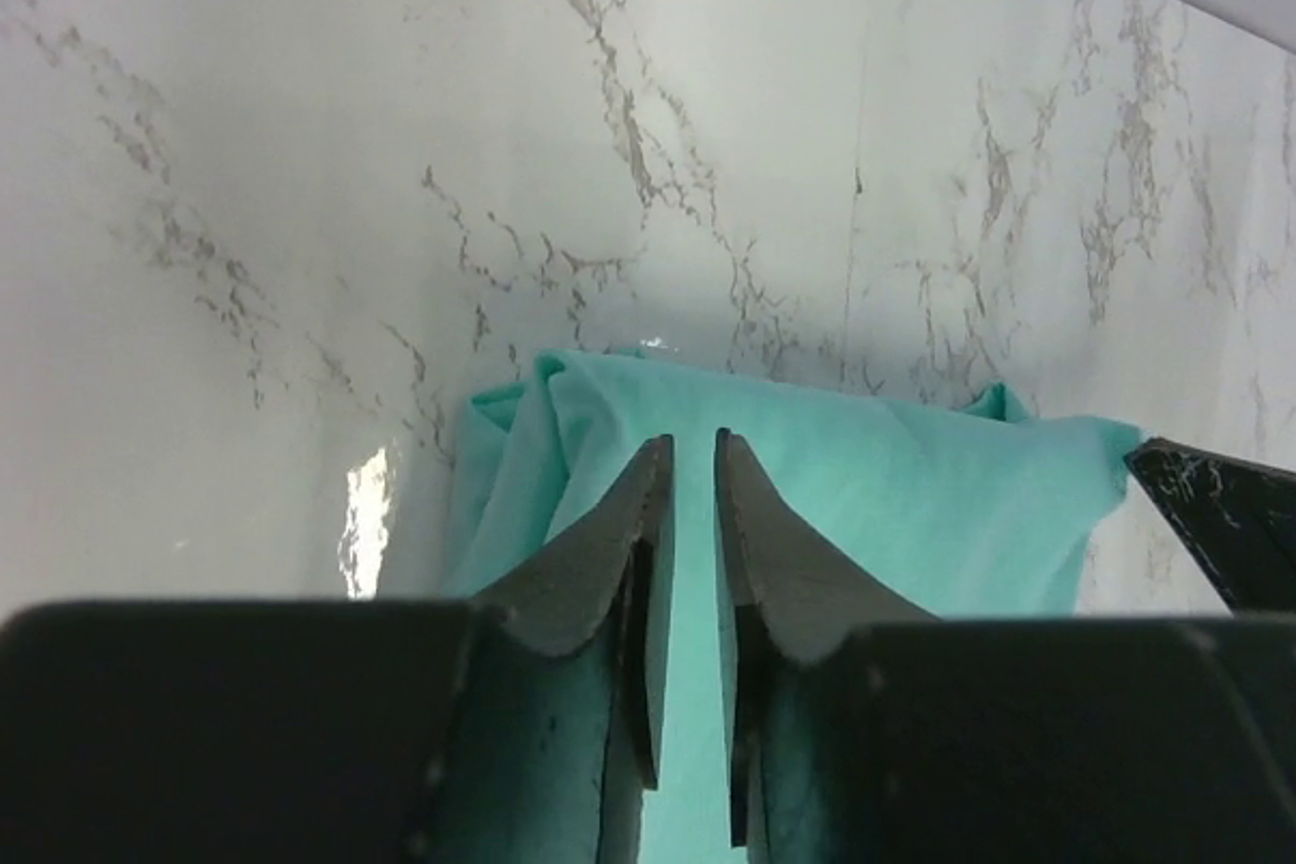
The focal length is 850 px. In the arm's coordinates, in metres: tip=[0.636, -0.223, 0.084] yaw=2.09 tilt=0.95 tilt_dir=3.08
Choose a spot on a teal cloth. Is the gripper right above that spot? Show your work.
Teal cloth: pixel (972, 508)
Spot straight below the gripper: (628, 436)
Error right in the image: about 0.112 m
Error up in the image: about -0.038 m
Image right, in the arm's axes = (cos(yaw), sin(yaw)) = (cos(2.09), sin(2.09)) = (-0.496, 0.868)
Image up, in the arm's axes = (-sin(yaw), cos(yaw)) = (-0.868, -0.496)
Move = error right * image right + error up * image up = 0.112 * (-0.496, 0.868) + (-0.038) * (-0.868, -0.496) = (-0.023, 0.116) m
Goal = tip + move = (0.636, -0.223) + (-0.023, 0.116) = (0.613, -0.107) m
Length of the move = sqrt((-0.023)^2 + 0.116^2) = 0.118 m
Lined up (within 0.02 m)? 0.118 >= 0.02, so no
